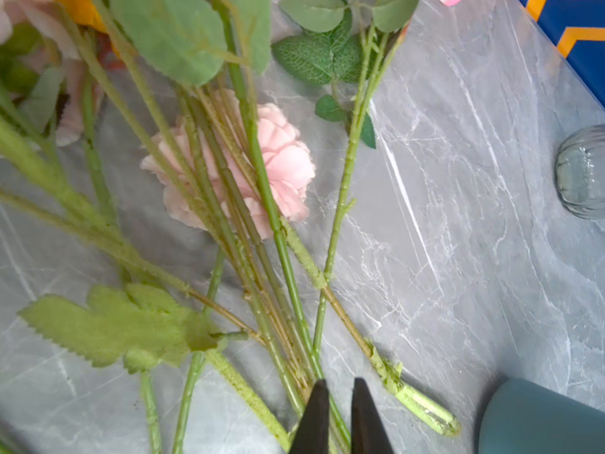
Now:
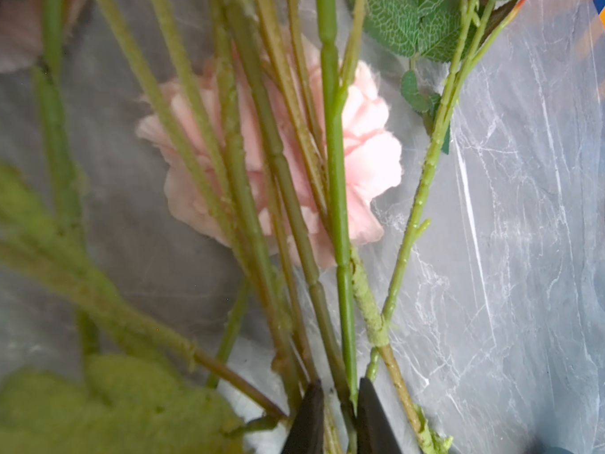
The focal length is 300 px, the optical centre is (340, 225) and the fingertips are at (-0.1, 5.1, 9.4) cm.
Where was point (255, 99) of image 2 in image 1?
[205, 138]
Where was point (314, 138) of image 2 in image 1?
[245, 155]
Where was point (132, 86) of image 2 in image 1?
[135, 140]
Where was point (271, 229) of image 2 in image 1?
[229, 213]
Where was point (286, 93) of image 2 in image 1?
[220, 132]
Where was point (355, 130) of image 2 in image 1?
[272, 146]
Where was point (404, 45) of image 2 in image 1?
[320, 77]
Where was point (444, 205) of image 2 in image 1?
[379, 187]
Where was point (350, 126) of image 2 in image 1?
[268, 144]
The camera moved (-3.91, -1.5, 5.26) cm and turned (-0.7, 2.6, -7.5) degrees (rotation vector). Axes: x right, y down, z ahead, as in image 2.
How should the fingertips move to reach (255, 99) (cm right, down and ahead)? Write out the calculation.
In image 1: (205, 138)
Lens distortion: small
Without the rotation = (205, 138) rotated by (0.7, -2.6, 7.5) degrees = (201, 114)
Parallax in x = 201 - 255 = -54 px
Pixels from centre = 201 - 340 = -139 px
Depth = (focal length * move right - pixels from centre * move ahead) / parallax = (300 * (-3.91) - (-139) * 5.26) / (-54) = (-1173 - (-731.14)) / (-54) = -441.86 / (-54) = 8.2 cm
Right of the camera ~ -2.3 cm
Down from the camera ~ -3.2 cm
From the fingertips = (right, down, depth) - fingertips = (-2.3, -3.2, 8.2) - (-0.1, 5.1, 9.4) = (-2.2, -8.3, -1.2) cm
If I closed now, would that point be between the fingertips? no
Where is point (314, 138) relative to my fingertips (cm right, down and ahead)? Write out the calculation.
In image 1: (245, 155)
Lens distortion: small
Without the rotation = (245, 155) rotated by (0.7, -2.6, 7.5) degrees = (240, 137)
Parallax in x = 240 - 314 = -74 px
Pixels from centre = 240 - 340 = -100 px
Depth = (focal length * move right - pixels from centre * move ahead) / parallax = (300 * (-3.91) - (-100) * 5.26) / (-74) = (-1173 - (-526)) / (-74) = -647 / (-74) = 8.7 cm
Right of the camera ~ -0.8 cm
Down from the camera ~ -2.3 cm
From the fingertips = (right, down, depth) - fingertips = (-0.8, -2.3, 8.7) - (-0.1, 5.1, 9.4) = (-0.7, -7.4, -0.7) cm
If I closed now, would that point be between the fingertips? no
